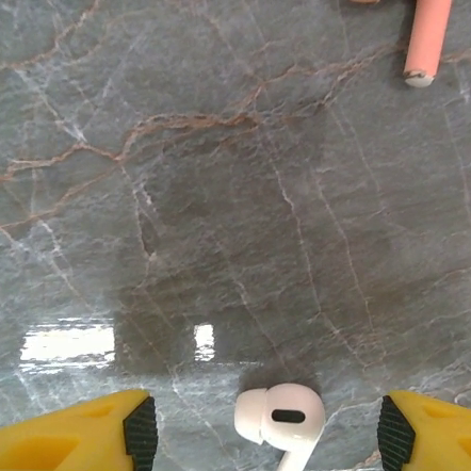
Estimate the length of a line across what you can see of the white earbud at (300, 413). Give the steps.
Actual size ≈ 1.6 cm
Endpoints: (266, 441), (319, 398)
Size in the image = √((319 − 266)² + (441 − 398)²) = 68 px
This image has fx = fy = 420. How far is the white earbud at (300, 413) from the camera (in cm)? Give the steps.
Distance from the camera = focal length × actual size / size in the image = 420 × 1.6 / 68 = 9.9 cm
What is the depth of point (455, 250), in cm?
9.8
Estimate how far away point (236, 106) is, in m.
0.088
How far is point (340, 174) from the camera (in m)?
0.093
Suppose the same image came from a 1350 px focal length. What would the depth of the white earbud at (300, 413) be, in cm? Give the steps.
Distance from the camera = focal length × actual size / size in the image = 1350 × 1.6 / 68 = 31.8 cm
